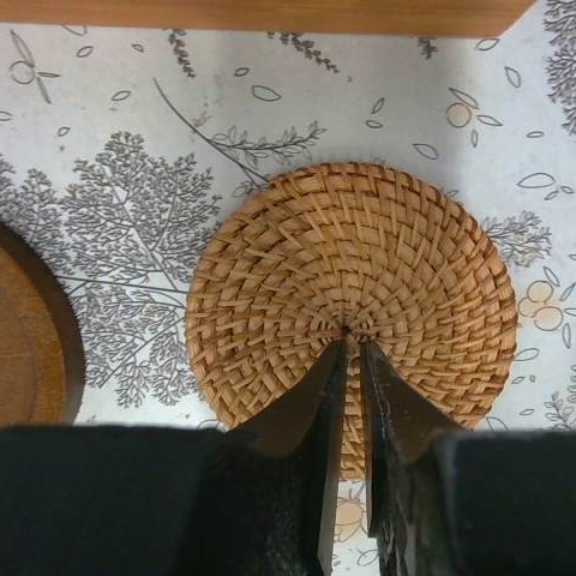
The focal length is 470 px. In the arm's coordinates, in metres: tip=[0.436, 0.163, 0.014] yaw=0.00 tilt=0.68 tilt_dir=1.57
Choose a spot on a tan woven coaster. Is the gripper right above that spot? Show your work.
Tan woven coaster: at (359, 249)
Where the gripper would land: (352, 344)
Error right in the picture ≈ 0.002 m
Error up in the picture ≈ 0.032 m
Picture right, in the arm's axes = (cos(yaw), sin(yaw)) = (cos(0.00), sin(0.00)) = (1.000, 0.000)
Picture up, in the arm's axes = (-sin(yaw), cos(yaw)) = (0.000, 1.000)
Move = error right × picture right + error up × picture up = 0.002 × (1.000, 0.000) + 0.032 × (0.000, 1.000) = (0.002, 0.032) m
Goal = tip + move = (0.436, 0.163) + (0.002, 0.032) = (0.438, 0.195) m
Length of the move = √(0.002² + 0.032²) = 0.032 m
Lined up (within 0.02 m)? 0.032 ≥ 0.02, so no
